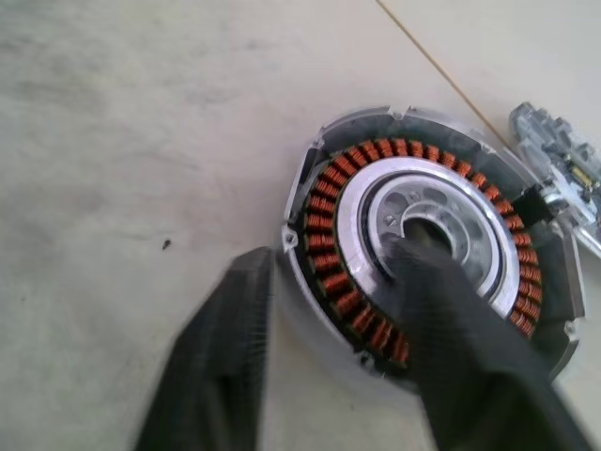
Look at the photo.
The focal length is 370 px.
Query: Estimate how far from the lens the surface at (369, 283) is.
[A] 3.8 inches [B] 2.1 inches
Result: A
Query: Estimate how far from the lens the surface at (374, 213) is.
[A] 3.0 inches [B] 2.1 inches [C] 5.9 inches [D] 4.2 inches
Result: D
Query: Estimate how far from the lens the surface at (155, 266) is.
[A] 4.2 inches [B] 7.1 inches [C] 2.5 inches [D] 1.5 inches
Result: A
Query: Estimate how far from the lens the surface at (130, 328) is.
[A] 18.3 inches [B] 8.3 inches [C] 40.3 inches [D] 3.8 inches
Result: D
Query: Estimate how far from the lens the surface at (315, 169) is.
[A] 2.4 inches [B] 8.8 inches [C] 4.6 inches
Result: C
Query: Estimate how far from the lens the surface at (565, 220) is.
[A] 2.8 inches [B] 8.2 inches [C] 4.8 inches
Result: C
